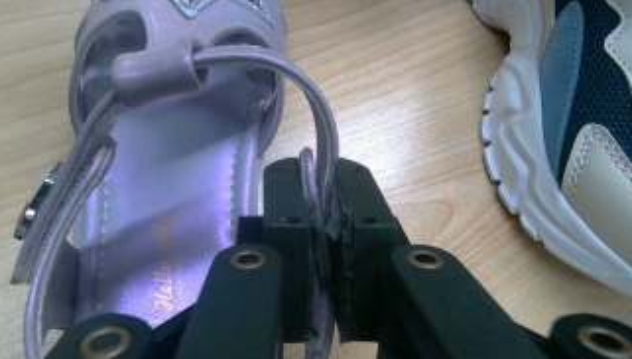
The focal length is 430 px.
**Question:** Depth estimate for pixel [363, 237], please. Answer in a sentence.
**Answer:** That's 0.083 m.

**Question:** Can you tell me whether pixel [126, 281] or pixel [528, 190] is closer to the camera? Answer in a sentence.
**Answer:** It looks like pixel [126, 281] is nearer.

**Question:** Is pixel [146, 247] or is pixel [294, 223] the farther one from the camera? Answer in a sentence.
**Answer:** Pixel [146, 247] sits farther back.

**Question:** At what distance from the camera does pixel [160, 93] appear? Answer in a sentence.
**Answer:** It's 0.080 m away.

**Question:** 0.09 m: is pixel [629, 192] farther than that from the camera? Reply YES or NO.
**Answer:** YES

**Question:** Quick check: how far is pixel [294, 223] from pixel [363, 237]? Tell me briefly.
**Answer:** ~0.014 m

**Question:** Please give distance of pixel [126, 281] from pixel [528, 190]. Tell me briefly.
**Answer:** Best guess: 0.146 m.

